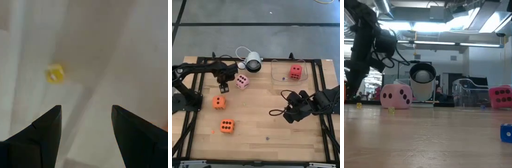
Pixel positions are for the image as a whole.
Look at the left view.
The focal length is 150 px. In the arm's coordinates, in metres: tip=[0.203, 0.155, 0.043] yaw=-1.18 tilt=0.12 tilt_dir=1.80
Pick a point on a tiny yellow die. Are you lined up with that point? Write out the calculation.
Tiny yellow die: at (54, 74)
Spot straight below the gripper: (86, 89)
Gap right in the image ≈ -0.033 m
Gap up in the image ≈ 0.016 m
Image right, in the arm's axes = (cos(yaw), sin(yaw)) = (cos(-1.18), sin(-1.18)) = (0.381, -0.925)
Image up, in the arm's axes = (-sin(yaw), cos(yaw)) = (0.925, 0.381)
Move = gap right × image right + gap up × image up = -0.033 × (0.381, -0.925) + 0.016 × (0.925, 0.381) = (0.002, 0.037) m
New position = tip + move = (0.203, 0.155) + (0.002, 0.037) = (0.205, 0.192) m
Distance to move = √(0.002² + 0.037²) = 0.037 m
Lined up (within 0.02 m)? 0.037 ≥ 0.02, so no
